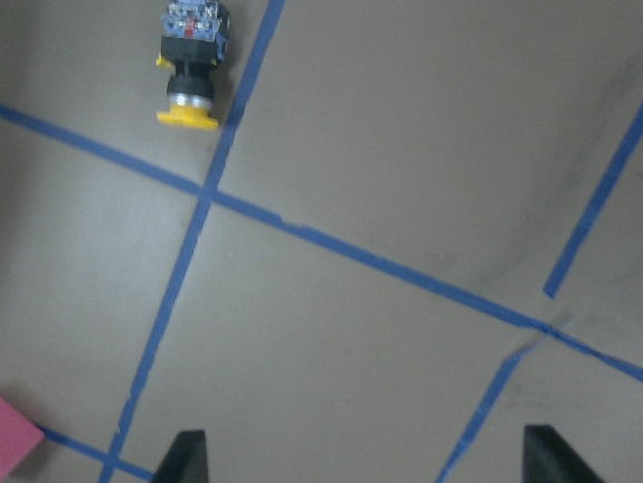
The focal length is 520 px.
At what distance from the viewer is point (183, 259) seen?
1.229ft

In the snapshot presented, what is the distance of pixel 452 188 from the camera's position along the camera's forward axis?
1.136 feet

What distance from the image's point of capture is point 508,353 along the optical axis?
1.197 feet

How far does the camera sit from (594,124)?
330 millimetres

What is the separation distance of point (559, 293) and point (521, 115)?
0.402ft

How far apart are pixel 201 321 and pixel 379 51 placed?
0.738 feet

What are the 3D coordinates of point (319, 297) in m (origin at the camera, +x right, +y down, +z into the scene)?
(-0.002, 0.040, 0.370)

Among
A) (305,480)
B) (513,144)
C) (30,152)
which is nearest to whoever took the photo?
(513,144)

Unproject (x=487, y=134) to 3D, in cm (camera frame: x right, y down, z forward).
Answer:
(10.7, -6.9, 33.8)

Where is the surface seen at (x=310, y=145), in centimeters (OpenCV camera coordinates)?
(-0.8, -6.4, 35.0)

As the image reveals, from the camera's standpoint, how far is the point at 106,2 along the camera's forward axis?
1.136 ft

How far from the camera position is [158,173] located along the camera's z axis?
1.196ft

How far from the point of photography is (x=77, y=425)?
411mm

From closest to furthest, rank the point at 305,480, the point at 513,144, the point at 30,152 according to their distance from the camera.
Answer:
the point at 513,144
the point at 30,152
the point at 305,480

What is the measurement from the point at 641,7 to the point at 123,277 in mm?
385

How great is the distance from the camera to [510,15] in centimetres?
32.2

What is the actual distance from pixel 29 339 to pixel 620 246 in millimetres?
434

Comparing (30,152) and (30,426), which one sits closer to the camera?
(30,152)

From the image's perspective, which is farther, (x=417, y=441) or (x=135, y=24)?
(x=417, y=441)

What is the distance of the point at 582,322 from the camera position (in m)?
0.355

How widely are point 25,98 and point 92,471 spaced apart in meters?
0.293

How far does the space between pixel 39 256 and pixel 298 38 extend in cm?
24.5

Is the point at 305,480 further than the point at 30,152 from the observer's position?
Yes
